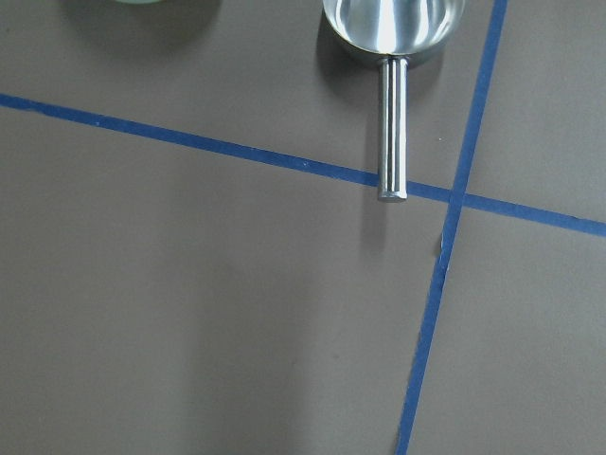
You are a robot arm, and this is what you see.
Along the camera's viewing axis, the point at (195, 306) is 0.34 m out.
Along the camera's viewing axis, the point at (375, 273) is 0.33 m out.
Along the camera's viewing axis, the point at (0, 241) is 0.35 m out.
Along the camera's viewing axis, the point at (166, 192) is 0.34 m out.
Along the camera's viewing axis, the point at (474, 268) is 0.33 m out.
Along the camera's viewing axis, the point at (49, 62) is 0.35 m out.
